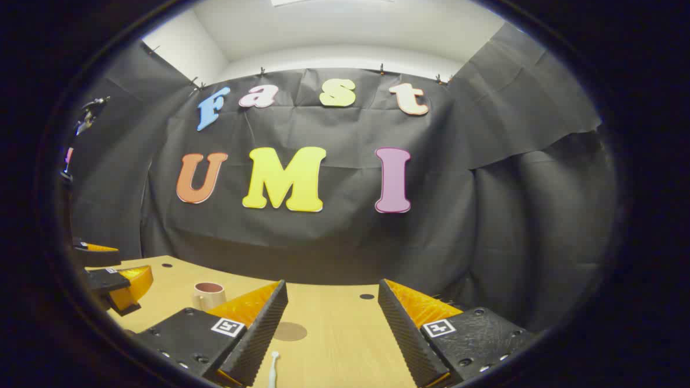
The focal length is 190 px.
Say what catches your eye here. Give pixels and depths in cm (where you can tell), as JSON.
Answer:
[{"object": "coaster", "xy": [289, 331], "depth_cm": 31.6}, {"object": "cup", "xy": [207, 296], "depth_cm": 31.6}, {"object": "toothbrush", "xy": [272, 378]}]

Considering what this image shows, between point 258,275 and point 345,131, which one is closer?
point 258,275

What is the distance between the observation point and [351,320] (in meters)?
0.402

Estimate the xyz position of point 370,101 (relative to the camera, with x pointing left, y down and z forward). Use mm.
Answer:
(-140, -567, 889)

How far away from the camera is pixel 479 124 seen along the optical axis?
0.697 m

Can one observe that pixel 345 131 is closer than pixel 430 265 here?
No

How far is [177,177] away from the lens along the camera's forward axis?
74.5cm

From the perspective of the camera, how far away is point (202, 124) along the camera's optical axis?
33.15 inches

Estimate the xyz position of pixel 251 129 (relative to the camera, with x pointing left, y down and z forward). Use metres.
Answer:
(0.479, -0.388, 0.833)

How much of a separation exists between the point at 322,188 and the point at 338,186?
6.5cm

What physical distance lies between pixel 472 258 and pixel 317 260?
71.3cm

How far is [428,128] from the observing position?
0.800 metres

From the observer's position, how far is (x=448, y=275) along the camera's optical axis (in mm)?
685

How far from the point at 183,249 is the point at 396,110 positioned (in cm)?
138.6

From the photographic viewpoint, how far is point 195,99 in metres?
0.895

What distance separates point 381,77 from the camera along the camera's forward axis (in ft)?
3.067

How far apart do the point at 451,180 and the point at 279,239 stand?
80.7cm
